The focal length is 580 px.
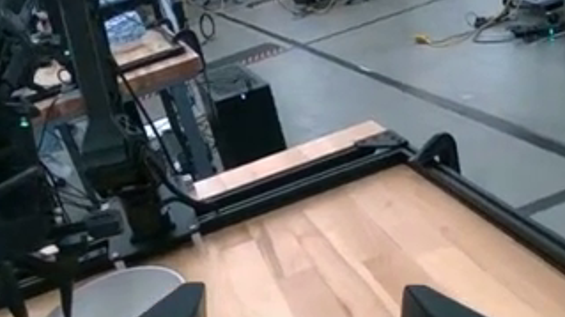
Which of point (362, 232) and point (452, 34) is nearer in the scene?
point (362, 232)

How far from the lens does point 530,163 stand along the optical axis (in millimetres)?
2388

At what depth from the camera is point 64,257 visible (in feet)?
1.72

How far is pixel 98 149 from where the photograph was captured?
0.65 m

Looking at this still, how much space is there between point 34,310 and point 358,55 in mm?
3936

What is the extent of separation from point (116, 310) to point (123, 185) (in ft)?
0.53

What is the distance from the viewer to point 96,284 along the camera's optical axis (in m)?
0.58

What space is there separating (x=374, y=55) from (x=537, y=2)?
1.10 m

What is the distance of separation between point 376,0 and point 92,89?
5.13 m

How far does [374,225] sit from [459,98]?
268.7cm

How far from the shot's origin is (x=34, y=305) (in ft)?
2.29

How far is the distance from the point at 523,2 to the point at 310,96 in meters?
1.48

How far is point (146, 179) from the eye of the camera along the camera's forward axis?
0.71 m

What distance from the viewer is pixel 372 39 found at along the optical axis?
4.69 meters

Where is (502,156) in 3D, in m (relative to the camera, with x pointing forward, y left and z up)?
(2.493, -0.936, 0.003)

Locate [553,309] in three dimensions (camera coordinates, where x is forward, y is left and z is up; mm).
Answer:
(487, -232, -129)

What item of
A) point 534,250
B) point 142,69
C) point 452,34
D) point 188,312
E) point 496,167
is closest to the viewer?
point 188,312

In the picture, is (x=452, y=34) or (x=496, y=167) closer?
(x=496, y=167)

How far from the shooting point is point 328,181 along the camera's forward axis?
0.79m

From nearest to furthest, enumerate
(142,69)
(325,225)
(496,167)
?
(325,225) < (142,69) < (496,167)

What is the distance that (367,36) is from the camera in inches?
188.85

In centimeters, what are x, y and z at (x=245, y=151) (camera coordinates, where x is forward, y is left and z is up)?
(244.1, 16.1, 2.7)

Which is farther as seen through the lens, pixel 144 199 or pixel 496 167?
pixel 496 167
